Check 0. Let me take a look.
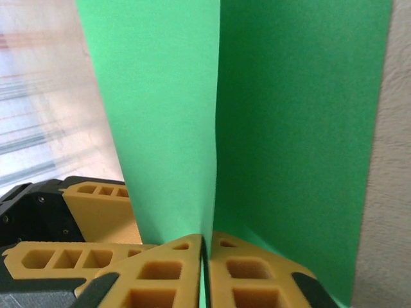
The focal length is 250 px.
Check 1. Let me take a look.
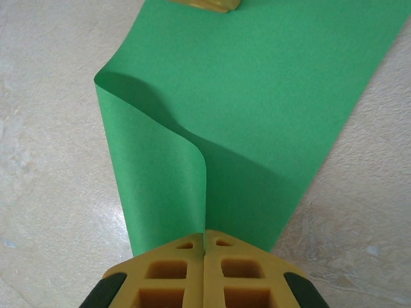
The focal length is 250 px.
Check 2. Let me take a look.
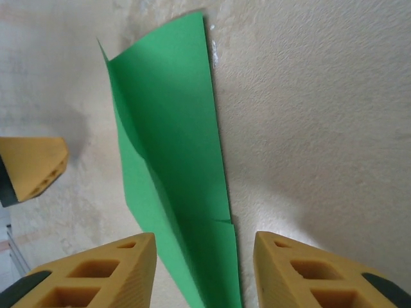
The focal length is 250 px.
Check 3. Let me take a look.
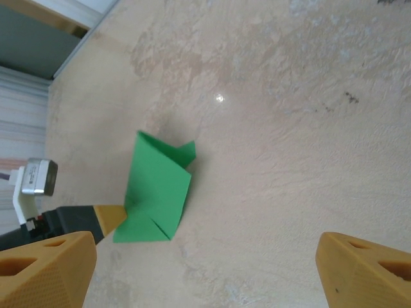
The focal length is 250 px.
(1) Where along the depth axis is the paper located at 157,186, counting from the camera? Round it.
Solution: 30 cm
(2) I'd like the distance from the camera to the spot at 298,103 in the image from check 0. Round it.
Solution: 6 cm
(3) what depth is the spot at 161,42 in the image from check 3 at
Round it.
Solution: 36 cm
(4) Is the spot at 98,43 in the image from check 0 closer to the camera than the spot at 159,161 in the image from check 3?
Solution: Yep
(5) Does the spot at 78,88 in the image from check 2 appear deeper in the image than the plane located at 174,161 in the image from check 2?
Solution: Yep
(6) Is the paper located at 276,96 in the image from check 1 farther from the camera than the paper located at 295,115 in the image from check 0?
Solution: Yep
